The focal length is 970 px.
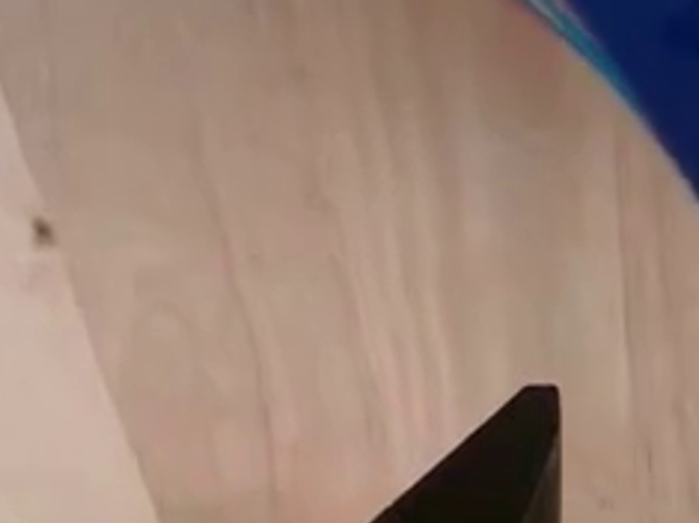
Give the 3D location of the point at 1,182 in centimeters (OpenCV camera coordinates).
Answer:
(-5.3, -1.2, 16.7)

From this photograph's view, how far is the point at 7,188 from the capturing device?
0.168m

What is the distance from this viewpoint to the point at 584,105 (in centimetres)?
14.7

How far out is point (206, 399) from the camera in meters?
0.181

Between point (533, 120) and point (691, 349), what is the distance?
0.051m

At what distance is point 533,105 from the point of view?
0.148 metres

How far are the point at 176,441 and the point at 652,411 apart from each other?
0.087 metres

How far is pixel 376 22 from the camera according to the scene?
0.480 feet

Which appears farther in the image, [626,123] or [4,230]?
[4,230]

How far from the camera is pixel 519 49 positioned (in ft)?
0.474

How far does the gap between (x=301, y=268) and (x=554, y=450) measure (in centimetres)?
8.4

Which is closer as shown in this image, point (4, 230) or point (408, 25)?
point (408, 25)

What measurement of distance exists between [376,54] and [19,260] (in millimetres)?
69

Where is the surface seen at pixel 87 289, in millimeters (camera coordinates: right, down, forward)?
(-42, 5, 174)

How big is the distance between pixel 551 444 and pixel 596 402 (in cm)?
8.7

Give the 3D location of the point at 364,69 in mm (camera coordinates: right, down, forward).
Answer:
(3, -29, 150)

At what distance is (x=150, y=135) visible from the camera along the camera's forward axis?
0.160m

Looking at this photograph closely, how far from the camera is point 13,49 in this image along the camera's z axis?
0.157 metres

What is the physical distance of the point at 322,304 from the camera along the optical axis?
0.169m
